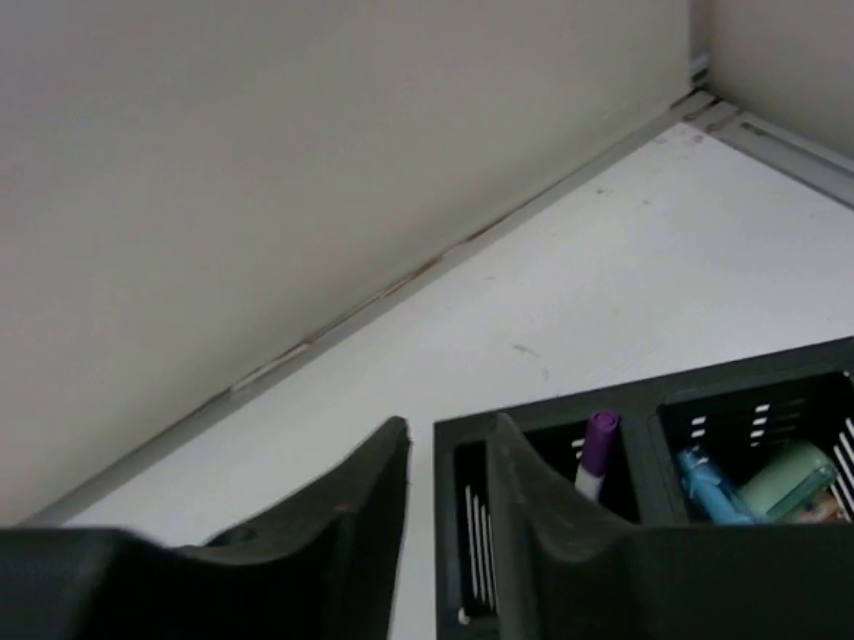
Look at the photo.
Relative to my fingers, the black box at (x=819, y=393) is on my right.
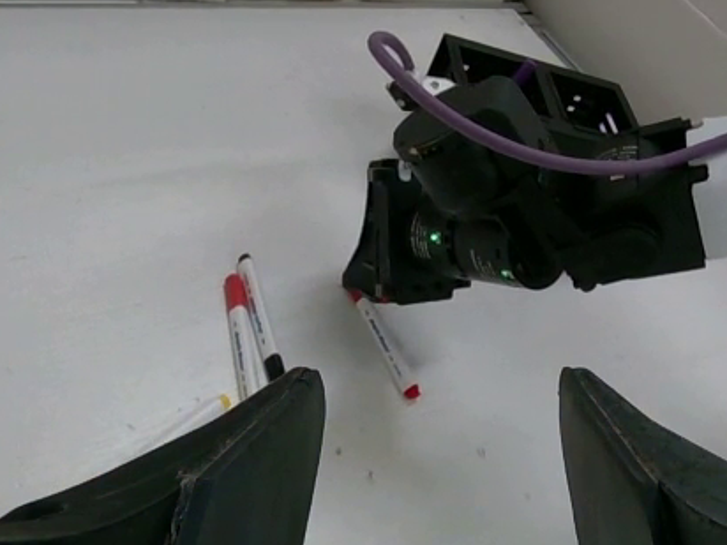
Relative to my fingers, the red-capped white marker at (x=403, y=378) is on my left.
